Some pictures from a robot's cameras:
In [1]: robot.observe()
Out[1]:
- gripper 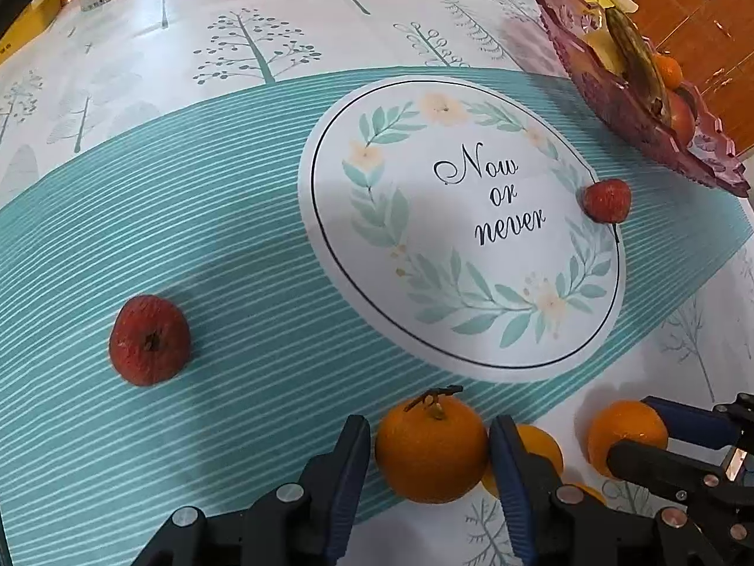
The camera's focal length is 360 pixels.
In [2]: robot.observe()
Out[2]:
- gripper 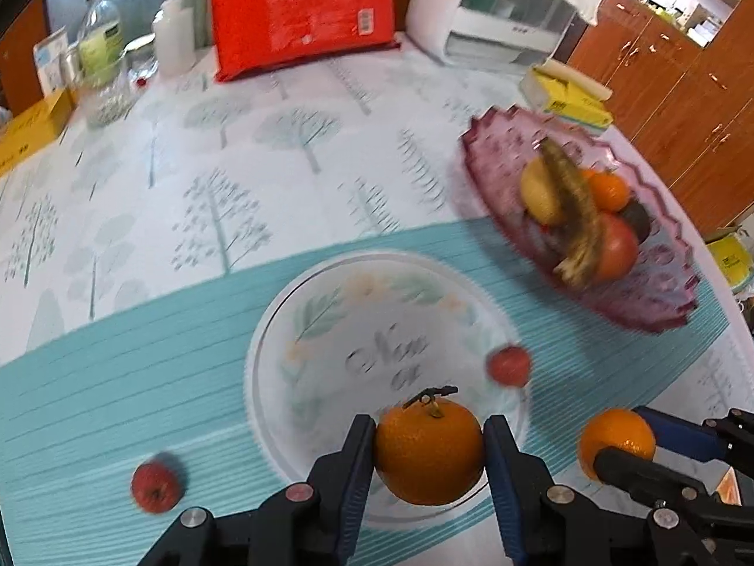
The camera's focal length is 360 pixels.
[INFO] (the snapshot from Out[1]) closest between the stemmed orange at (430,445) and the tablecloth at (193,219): the stemmed orange
